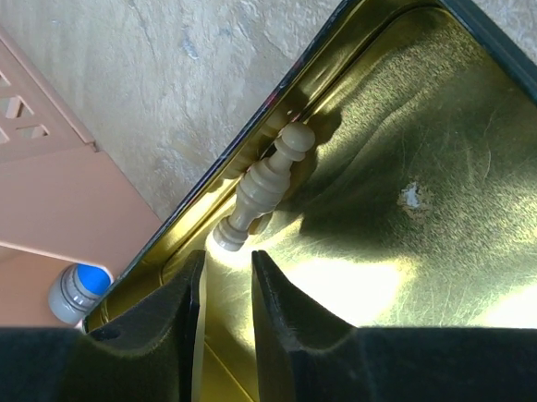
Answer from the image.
Left or right: where is the gold tin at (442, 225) relative to the jaws?
(1) right
(2) left
(1)
